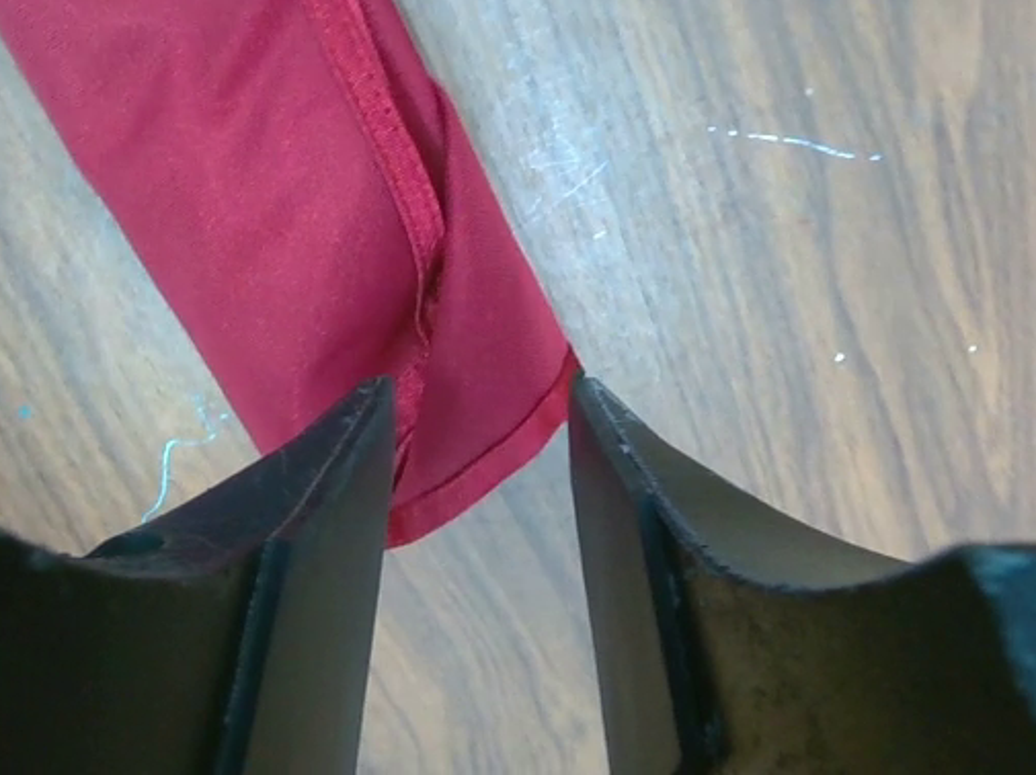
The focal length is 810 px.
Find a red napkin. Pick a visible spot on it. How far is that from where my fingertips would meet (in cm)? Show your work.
Where the fingertips would meet: pixel (478, 393), depth ≈ 14.9 cm
Red napkin: pixel (249, 107), depth ≈ 16.6 cm
Ahead = object depth - fingertip depth = 16.6 - 14.9 = 1.7 cm
Right of the fingertips ≈ -4.7 cm
Down from the fingertips ≈ -5.7 cm
Distance = √(ahead² + right² + down²) = √(1.7² + (-4.7)² + (-5.7)²) = 7.6 cm
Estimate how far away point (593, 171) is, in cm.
19.3
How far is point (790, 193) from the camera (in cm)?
19.9
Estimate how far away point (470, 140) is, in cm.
18.8
